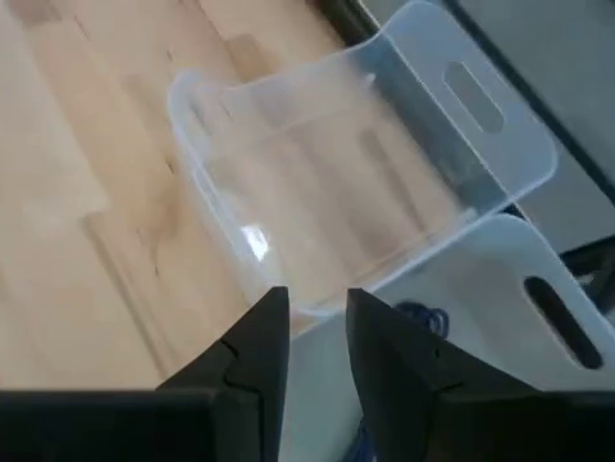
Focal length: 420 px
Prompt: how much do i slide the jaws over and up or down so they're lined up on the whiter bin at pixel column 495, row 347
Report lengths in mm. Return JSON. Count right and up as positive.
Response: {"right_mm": 135, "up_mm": -114}

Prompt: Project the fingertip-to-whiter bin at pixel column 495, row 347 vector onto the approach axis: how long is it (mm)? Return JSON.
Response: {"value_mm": 137}

